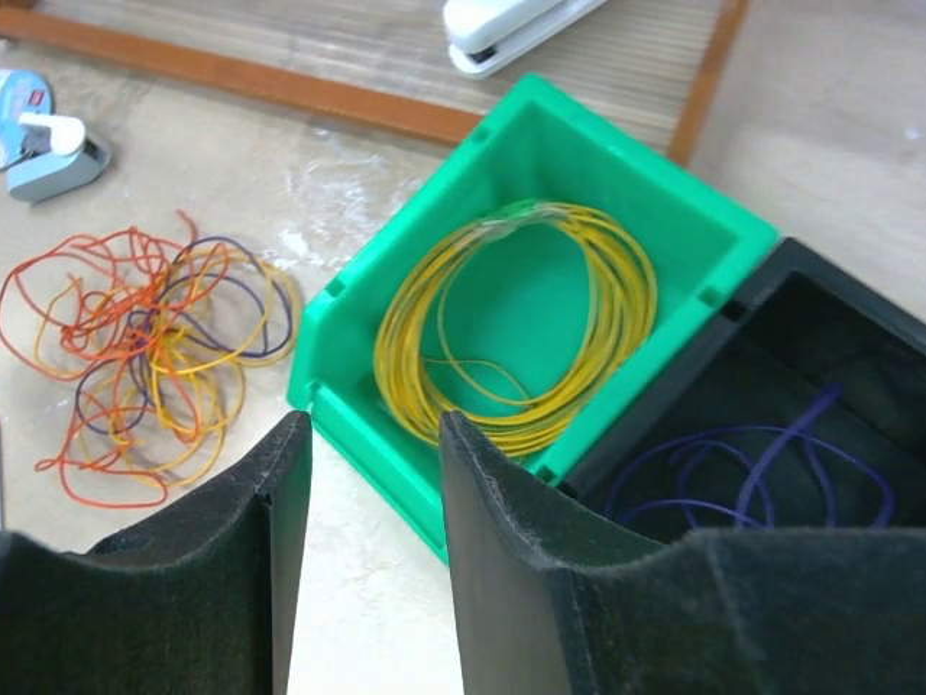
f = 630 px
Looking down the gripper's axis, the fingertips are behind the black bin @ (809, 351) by 8.0 centimeters.
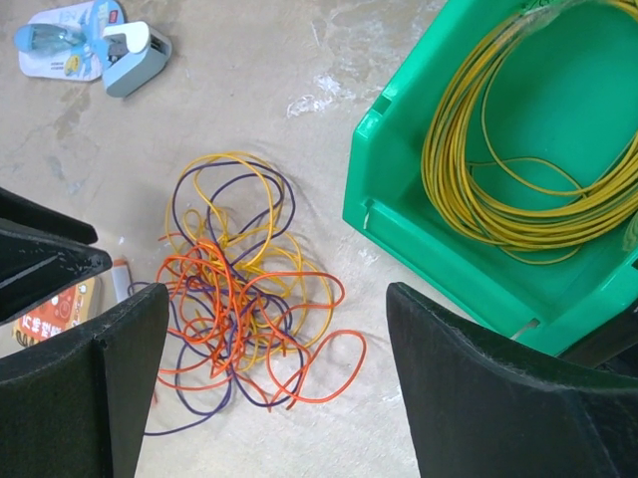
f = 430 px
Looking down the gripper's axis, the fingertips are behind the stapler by 25.9 centimeters.
